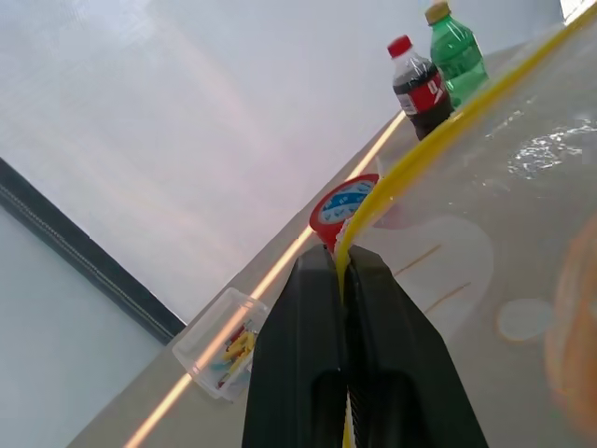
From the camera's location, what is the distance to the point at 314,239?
54.2 centimetres

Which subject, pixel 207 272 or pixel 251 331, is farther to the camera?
pixel 207 272

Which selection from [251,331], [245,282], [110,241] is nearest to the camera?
[251,331]

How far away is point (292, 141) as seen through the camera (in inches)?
32.03

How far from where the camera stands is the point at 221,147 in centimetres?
75.7

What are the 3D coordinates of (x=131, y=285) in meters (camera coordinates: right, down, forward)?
(-0.329, 0.118, 0.720)

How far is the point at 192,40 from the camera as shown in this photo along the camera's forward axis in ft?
2.319

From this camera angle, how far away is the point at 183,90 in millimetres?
714

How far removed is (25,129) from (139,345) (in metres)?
0.448

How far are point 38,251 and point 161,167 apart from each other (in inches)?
10.30

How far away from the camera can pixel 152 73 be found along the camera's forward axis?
2.257ft

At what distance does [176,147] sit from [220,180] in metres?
0.108

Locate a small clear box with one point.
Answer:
[224,341]

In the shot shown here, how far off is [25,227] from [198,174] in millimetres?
314

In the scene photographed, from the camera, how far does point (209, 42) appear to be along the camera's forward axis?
71.8 cm

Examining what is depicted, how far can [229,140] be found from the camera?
2.501ft

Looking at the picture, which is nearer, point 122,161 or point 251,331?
point 251,331

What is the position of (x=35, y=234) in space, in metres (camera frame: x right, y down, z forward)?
(-0.462, 0.017, 0.641)
